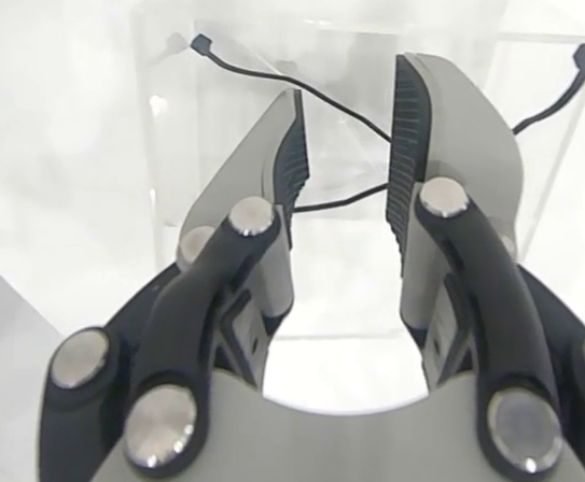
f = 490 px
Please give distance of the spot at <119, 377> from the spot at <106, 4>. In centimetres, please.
9.6
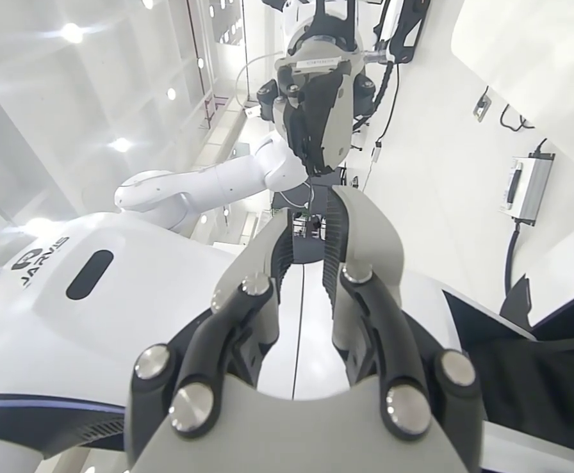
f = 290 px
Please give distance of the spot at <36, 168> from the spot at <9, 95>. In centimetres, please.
102.4
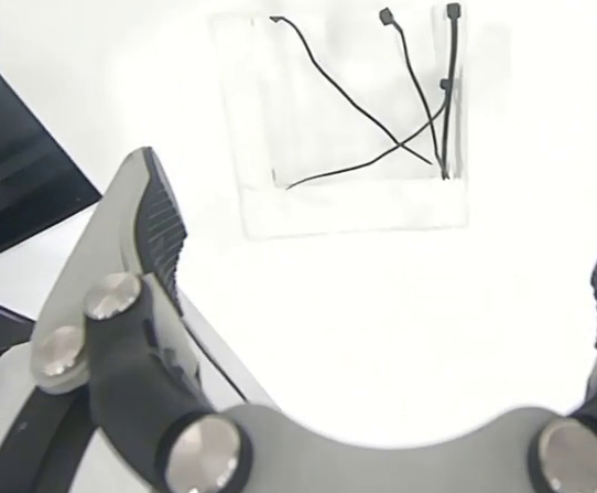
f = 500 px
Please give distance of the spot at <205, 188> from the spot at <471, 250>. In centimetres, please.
14.2
